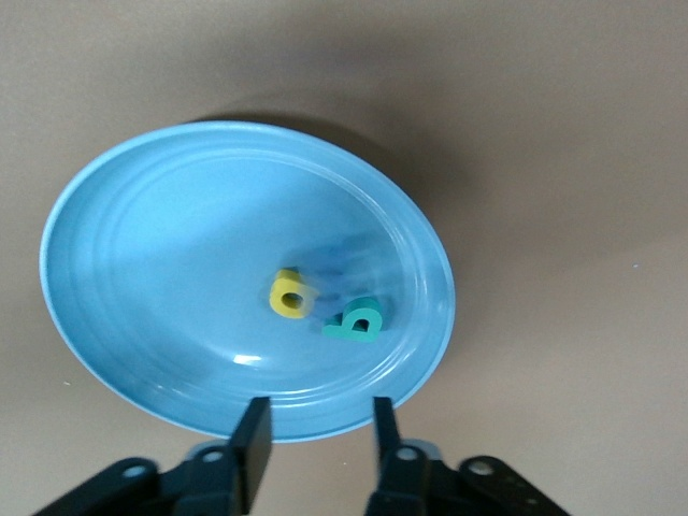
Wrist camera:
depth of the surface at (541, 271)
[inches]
Approx. 8.7in.
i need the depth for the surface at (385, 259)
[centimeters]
Approx. 20.7cm.
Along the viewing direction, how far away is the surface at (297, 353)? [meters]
Approx. 0.246m.
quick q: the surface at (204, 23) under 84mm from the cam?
No.
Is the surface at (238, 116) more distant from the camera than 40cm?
No.
